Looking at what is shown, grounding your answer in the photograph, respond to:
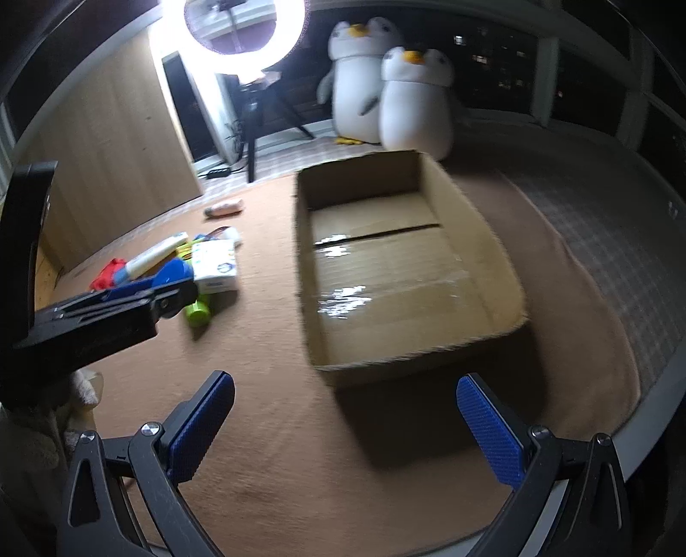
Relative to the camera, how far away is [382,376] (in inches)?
7.26

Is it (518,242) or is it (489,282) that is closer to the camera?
(489,282)

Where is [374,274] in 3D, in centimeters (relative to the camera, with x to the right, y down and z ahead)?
(3.0, -2.4, 27.3)

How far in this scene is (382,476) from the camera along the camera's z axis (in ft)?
0.56

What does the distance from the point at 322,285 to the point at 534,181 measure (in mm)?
424

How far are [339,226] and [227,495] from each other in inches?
12.60

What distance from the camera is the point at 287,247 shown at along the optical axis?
32.1cm

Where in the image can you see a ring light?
(244, 34)

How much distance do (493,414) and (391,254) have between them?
22.8 centimetres

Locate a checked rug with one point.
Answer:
(608, 239)

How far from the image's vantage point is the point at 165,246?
33.8 centimetres

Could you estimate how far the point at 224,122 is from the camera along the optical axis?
1.426ft

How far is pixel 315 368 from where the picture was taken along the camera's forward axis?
0.532 ft

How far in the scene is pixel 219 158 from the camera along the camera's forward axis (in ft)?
1.71

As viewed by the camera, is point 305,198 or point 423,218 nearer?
point 423,218

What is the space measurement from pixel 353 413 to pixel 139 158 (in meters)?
0.59

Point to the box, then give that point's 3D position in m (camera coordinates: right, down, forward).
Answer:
[398, 266], at (0.057, -0.032, 0.275)

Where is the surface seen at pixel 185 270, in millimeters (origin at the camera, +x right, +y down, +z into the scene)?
(-117, -20, 169)

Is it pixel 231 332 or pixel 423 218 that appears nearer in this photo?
pixel 231 332

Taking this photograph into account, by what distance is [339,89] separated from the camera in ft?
1.27
